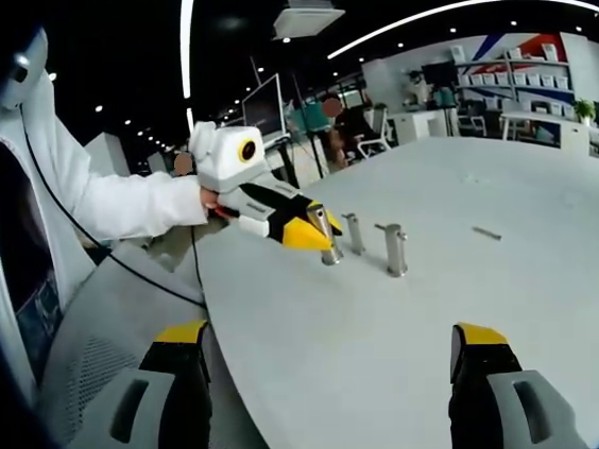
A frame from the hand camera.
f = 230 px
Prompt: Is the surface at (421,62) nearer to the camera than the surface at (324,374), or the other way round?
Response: The surface at (324,374) is closer to the camera.

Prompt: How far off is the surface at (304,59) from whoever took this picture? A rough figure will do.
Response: 3.8 meters, roughly.

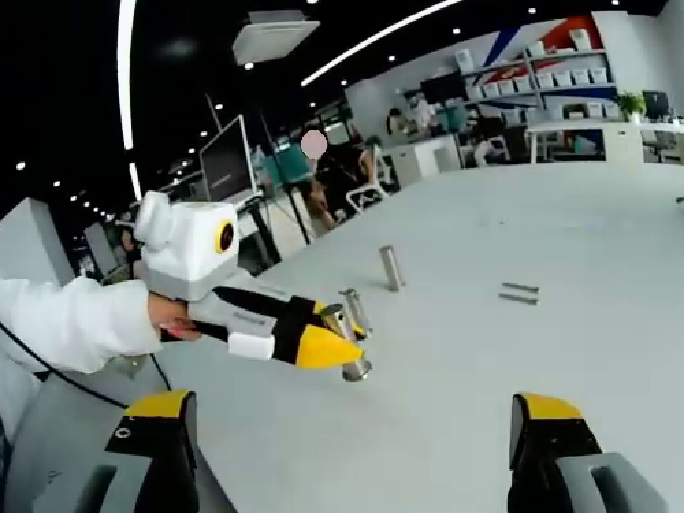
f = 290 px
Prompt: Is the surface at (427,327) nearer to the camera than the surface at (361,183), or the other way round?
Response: The surface at (427,327) is closer to the camera.

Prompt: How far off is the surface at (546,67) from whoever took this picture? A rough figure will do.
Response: 3.2 meters, roughly.

